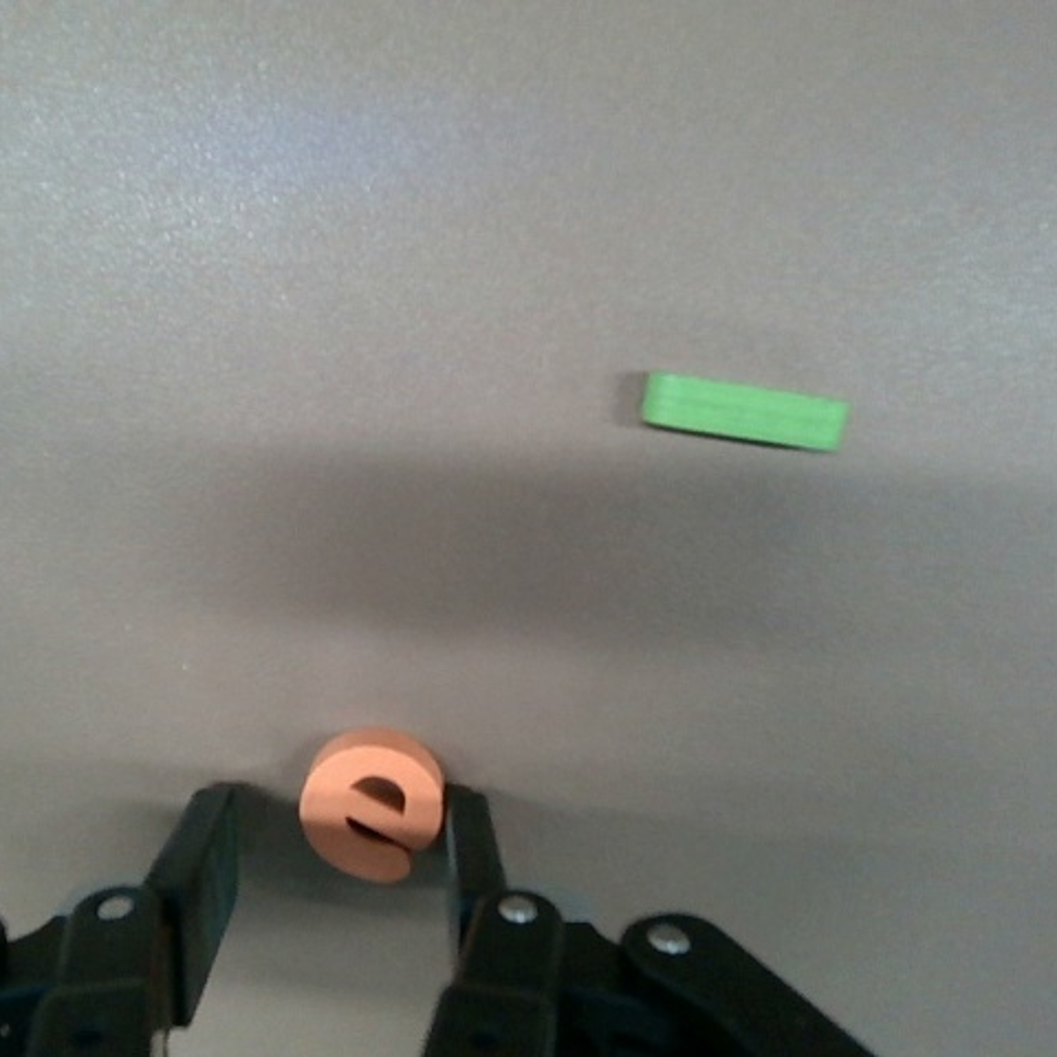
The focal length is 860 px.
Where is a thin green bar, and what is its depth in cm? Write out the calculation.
Position in the image: (692, 406)
Endpoints: (646, 397), (844, 428)
Size in the image = √((844 − 646)² + (428 − 397)²) = 200 px
Real size ≈ 3.2 cm
Distance from the camera = focal length × real size / size in the image = 860 × 3.2 / 200 = 13.8 cm
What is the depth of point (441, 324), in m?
0.141
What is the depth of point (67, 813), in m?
0.160
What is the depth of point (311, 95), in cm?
13.5
